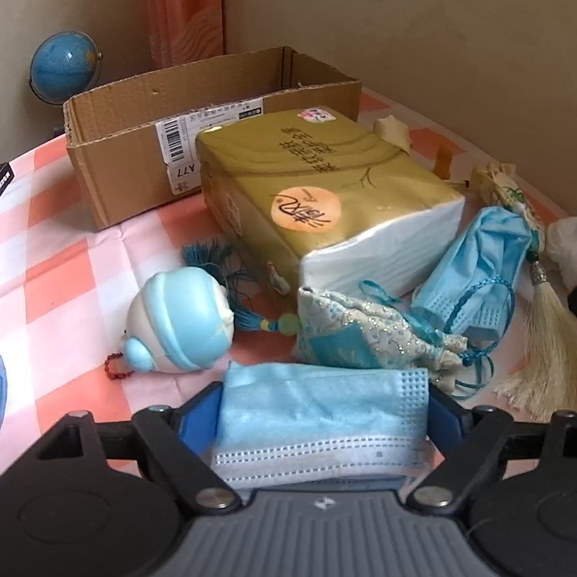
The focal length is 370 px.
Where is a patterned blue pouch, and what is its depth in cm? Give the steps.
Pixel: (368, 334)
Endpoints: (301, 325), (467, 346)
Size in pixels = √((467 − 301)² + (346 − 325)²) = 167 px
Physical size ≈ 6.8 cm
Depth = focal length × physical size ÷ size in pixels = 370 × 6.8 ÷ 167 = 15.1 cm
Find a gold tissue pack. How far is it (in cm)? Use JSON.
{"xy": [328, 190], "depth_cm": 16.0}
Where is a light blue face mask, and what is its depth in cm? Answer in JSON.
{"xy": [323, 414], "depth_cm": 12.6}
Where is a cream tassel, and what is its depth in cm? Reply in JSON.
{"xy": [552, 349], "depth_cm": 17.3}
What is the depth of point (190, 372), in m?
0.17
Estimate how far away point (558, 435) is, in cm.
7.5
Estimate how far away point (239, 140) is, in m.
0.19
